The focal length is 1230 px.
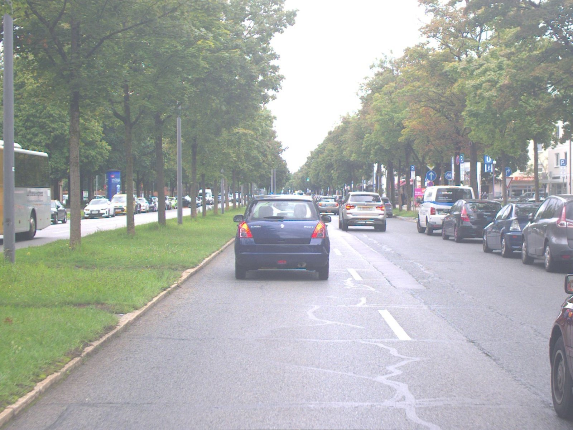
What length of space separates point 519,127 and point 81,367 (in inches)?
1350

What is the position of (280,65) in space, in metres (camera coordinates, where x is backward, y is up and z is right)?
(-39.98, 4.83, -0.19)

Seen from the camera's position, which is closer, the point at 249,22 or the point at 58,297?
the point at 58,297

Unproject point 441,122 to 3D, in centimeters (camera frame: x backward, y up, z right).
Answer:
(-5986, 452, 757)

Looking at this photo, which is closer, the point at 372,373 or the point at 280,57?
the point at 372,373

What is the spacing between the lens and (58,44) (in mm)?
24281

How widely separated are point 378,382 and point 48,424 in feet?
9.97

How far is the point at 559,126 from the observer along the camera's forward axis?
38908 millimetres

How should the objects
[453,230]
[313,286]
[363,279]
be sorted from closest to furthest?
[313,286] < [363,279] < [453,230]

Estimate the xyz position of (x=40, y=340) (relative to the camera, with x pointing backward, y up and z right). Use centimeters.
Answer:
(-1093, -111, -218)

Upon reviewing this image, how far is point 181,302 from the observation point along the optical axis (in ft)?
56.5

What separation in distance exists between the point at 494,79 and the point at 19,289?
1020 inches

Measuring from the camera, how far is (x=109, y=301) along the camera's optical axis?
14.9 m

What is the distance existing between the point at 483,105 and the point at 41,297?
35821 mm

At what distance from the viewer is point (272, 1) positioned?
39.5 m

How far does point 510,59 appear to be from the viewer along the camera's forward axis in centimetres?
4128

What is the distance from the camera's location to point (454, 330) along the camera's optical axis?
13.9m

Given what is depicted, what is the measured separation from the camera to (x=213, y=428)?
8.07m

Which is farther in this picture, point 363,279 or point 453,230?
point 453,230

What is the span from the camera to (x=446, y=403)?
358 inches

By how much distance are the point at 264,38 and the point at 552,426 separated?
35.4 meters

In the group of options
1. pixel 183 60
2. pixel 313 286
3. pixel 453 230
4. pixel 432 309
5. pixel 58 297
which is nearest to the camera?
pixel 58 297

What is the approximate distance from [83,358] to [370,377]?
2.51 metres
